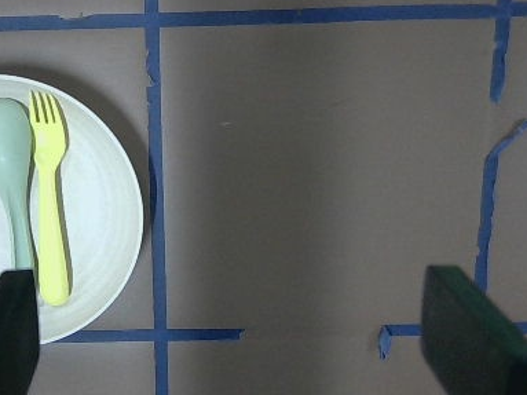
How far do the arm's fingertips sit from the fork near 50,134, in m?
Approx. 0.306 m
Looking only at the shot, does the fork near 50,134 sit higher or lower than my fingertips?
Higher
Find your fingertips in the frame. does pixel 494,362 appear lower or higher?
Lower
